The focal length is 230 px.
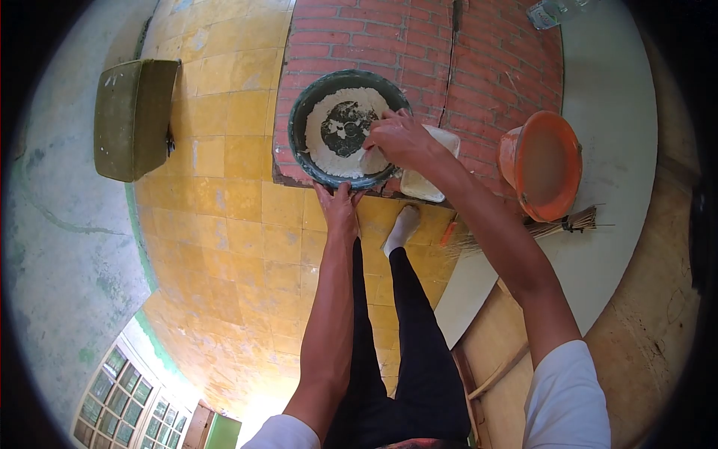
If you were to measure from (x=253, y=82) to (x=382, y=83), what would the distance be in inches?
26.84

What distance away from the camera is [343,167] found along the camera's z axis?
1.684 feet

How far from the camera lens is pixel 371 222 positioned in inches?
39.52

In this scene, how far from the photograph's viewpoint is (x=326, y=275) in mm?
387

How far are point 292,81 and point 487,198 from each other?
47.8 centimetres

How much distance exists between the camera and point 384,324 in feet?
4.21

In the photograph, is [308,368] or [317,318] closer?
[308,368]

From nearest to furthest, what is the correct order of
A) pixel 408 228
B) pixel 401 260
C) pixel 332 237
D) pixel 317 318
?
pixel 317 318 → pixel 332 237 → pixel 401 260 → pixel 408 228

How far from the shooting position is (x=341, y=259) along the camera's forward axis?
0.40m

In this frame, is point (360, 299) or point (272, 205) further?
point (272, 205)

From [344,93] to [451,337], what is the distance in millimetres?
1130

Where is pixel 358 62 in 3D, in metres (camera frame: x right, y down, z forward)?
(0.004, -0.396, 0.418)

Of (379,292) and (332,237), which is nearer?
(332,237)

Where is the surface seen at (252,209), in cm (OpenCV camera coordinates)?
(-48.4, -12.1, 98.3)

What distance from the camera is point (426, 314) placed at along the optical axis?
66.3 cm

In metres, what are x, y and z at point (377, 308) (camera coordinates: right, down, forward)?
(0.114, 0.409, 1.241)

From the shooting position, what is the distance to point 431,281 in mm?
1164

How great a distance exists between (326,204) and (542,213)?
1.600 ft

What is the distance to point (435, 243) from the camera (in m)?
1.07

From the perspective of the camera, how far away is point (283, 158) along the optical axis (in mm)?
513

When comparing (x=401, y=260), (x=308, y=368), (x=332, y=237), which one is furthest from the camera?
(x=401, y=260)

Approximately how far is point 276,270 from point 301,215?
1.115 feet

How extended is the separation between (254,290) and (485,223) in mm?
1212
